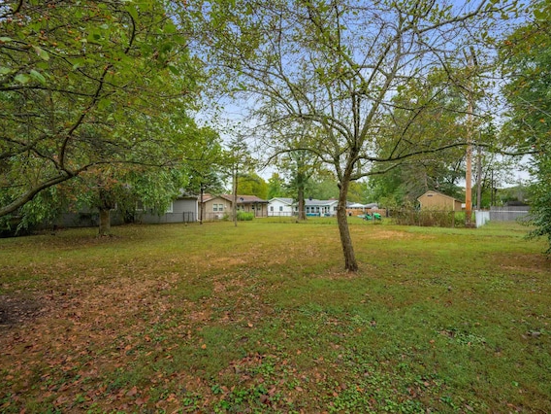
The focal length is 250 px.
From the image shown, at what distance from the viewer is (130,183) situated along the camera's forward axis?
10149 millimetres

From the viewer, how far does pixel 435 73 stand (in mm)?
4206

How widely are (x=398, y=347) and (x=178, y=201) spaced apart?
23437 millimetres

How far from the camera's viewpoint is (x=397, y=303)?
14.7 feet

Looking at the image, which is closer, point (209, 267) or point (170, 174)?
point (209, 267)

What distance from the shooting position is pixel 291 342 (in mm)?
3260

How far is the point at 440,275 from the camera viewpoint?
6.13 m

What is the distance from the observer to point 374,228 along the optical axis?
17654 mm

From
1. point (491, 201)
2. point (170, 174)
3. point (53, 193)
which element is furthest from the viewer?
point (491, 201)

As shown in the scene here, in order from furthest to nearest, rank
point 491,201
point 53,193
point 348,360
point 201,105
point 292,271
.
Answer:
1. point 491,201
2. point 53,193
3. point 292,271
4. point 201,105
5. point 348,360

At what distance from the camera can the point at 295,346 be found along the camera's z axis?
10.4 ft

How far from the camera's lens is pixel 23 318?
389 cm

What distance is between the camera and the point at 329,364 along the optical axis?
283cm

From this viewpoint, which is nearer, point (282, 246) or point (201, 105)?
point (201, 105)

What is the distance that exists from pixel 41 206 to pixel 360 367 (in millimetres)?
11694

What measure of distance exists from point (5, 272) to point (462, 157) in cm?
1151

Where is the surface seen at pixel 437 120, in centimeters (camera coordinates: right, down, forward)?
(305, -164, 479)

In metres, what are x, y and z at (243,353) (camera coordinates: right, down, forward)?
(-0.41, 1.79, 3.03)

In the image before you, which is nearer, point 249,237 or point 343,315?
point 343,315

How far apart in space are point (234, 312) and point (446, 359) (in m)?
2.96

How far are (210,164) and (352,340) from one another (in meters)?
4.08

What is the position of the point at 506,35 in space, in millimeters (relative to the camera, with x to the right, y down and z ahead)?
(3292, -2445, 3656)

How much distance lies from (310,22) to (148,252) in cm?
871
